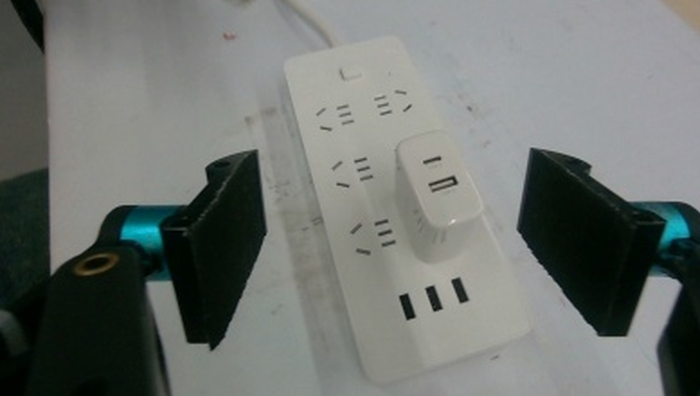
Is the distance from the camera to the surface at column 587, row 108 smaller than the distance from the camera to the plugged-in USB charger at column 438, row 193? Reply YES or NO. NO
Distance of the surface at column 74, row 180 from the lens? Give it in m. about 0.274 metres
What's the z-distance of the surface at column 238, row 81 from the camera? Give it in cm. about 30.7 centimetres
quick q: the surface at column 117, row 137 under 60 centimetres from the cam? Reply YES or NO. YES
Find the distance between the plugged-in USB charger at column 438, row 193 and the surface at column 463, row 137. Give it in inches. about 4.8 inches
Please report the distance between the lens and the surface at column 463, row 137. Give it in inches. about 10.7 inches
